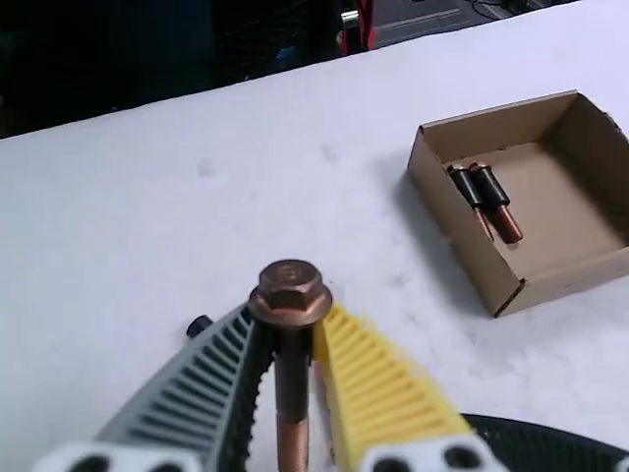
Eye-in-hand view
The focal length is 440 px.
distance the spot at x=506, y=378 to the spot at x=153, y=186 (cm) ... 30.5
the copper bolt at x=291, y=373 depth (from camera) (cm) ... 11.3
the copper bolt at x=291, y=373 / the spot at x=591, y=184 distance (cm) ... 37.2
measured depth of the spot at x=378, y=183 (cm) ... 38.0
the spot at x=384, y=28 camera distance (cm) ... 192.3
the spot at x=47, y=410 camera range (cm) ... 27.0
camera range to the spot at x=372, y=171 (cm) ... 38.8
camera depth of the spot at x=591, y=184 (cm) ... 38.3
